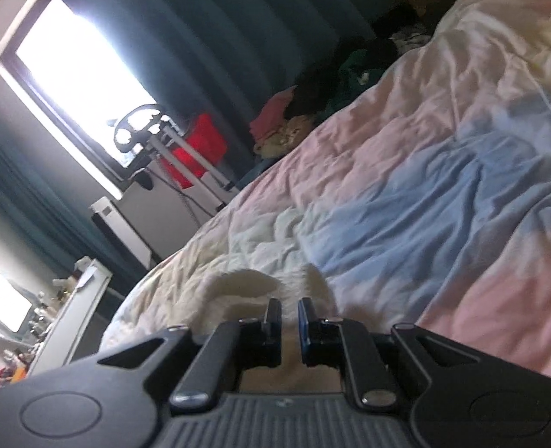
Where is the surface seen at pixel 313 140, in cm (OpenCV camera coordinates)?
(7.7, -17.2, 64.5)

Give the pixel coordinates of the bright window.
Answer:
(81, 81)

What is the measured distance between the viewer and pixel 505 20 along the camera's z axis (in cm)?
40.4

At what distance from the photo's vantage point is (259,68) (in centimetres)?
159.8

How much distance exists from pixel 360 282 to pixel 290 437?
28.5cm

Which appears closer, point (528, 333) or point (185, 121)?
point (528, 333)

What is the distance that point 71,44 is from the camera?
1525mm

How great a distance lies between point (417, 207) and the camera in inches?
13.36

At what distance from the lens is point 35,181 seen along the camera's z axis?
5.797 ft

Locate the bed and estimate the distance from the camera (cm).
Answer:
(475, 229), 25.3 cm

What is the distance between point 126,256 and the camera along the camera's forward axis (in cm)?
123.4

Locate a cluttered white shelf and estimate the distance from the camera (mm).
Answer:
(73,307), 1473 mm

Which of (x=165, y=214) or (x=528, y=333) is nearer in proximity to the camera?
(x=528, y=333)

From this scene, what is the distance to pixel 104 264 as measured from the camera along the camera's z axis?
1.966 m

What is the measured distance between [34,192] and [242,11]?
70.33 inches

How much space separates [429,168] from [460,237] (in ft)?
0.455

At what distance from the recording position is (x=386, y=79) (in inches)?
22.61

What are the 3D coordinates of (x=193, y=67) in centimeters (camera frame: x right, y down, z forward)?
(-45.1, -85.1, 156.7)

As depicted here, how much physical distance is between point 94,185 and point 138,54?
92.4cm
